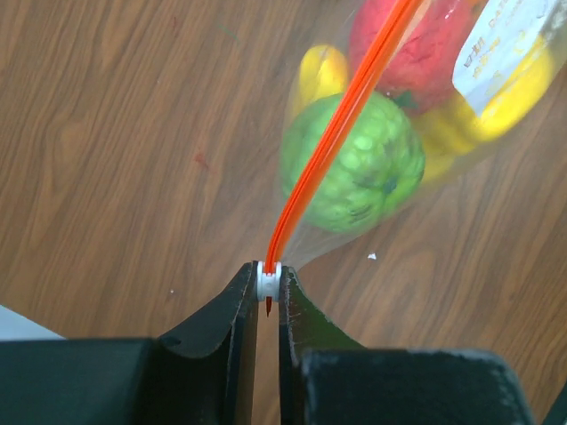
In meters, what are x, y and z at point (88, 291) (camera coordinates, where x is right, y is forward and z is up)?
(-0.205, 0.364, -0.083)

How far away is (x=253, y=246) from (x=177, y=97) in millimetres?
165

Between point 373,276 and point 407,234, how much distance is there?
52 mm

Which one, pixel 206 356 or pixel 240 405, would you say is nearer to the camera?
pixel 206 356

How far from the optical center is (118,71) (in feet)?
1.138

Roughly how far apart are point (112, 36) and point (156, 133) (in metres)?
0.106

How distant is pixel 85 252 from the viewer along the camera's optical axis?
1.188ft

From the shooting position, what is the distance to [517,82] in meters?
0.181

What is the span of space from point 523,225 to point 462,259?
0.210 feet

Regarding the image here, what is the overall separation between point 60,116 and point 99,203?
0.319ft

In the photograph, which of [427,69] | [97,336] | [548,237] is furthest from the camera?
[97,336]

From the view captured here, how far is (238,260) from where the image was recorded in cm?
34.6

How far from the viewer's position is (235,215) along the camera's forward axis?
344 mm

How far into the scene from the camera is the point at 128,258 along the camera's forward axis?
0.358 meters

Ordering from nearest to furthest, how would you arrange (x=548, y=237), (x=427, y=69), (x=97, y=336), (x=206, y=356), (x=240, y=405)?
(x=206, y=356) < (x=240, y=405) < (x=427, y=69) < (x=548, y=237) < (x=97, y=336)

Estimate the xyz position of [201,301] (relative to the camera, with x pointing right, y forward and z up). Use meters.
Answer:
(-0.083, 0.353, -0.091)

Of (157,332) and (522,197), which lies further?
(157,332)

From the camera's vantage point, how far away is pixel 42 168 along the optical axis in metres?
0.361

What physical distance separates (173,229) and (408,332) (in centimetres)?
25.4

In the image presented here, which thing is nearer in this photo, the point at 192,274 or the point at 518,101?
the point at 518,101

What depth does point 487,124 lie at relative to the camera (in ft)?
0.623

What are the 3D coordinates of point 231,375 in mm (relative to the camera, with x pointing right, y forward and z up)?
(-12, 78, -37)

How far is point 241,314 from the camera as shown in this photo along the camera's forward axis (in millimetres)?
93
